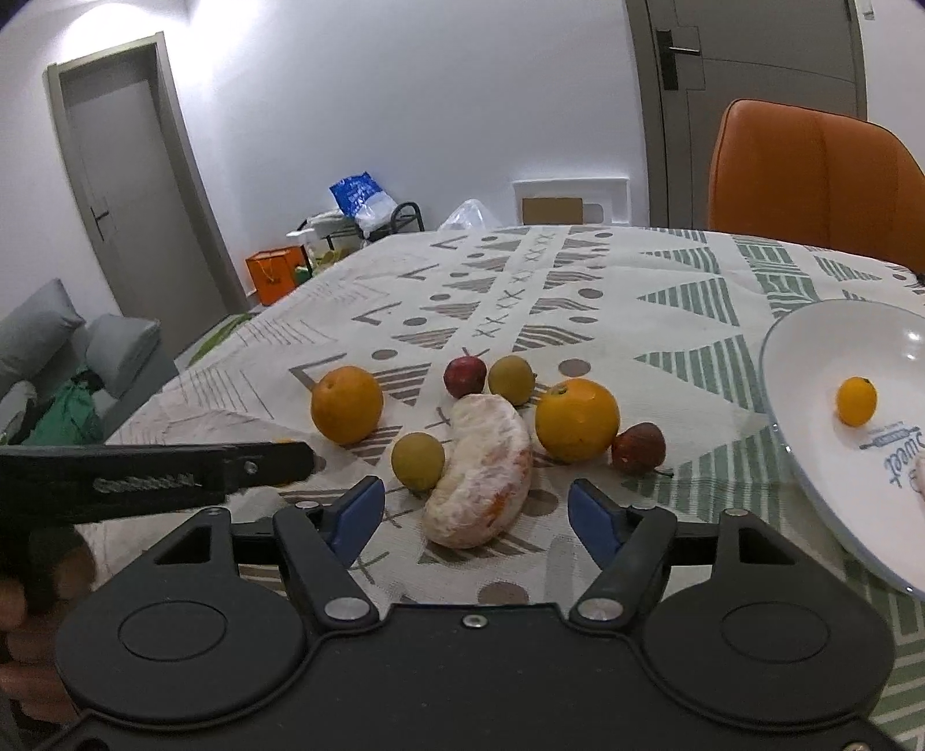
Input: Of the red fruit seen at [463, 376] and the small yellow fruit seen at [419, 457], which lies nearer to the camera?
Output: small yellow fruit
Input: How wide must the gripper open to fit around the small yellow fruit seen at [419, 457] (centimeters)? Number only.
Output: 2.5
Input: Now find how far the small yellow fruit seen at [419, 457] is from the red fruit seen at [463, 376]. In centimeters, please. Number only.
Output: 5.9
